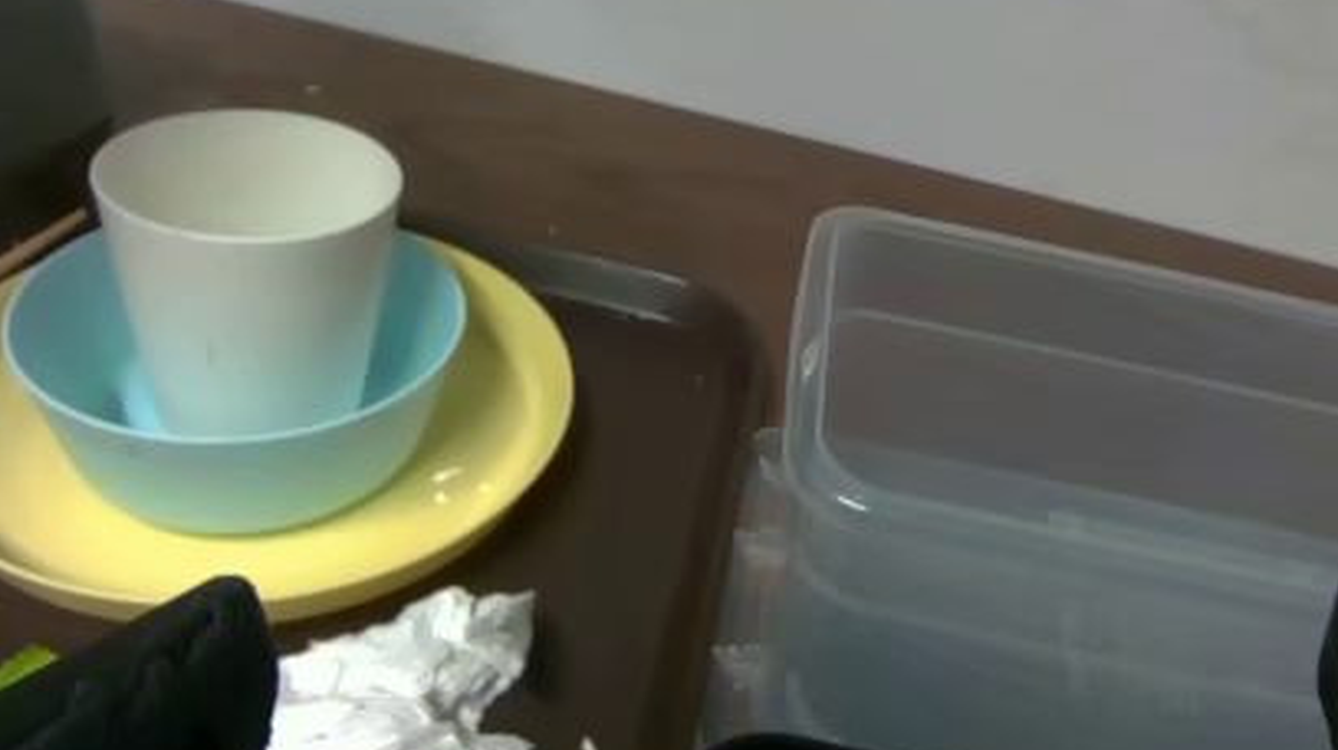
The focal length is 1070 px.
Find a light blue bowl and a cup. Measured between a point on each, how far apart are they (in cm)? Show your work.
Light blue bowl: pixel (254, 481), depth ~ 27.4 cm
Cup: pixel (248, 195), depth ~ 30.3 cm
Difference across the image ~ 7.8 cm
Depth difference = 30.3 - 27.4 = 2.9 cm
Total distance = sqrt(difference across the image**2 + depth difference**2) = sqrt(7.8**2 + 2.9**2) = 8.3 cm
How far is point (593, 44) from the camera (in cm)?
60.4
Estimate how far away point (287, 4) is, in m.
0.61
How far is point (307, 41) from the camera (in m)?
0.59
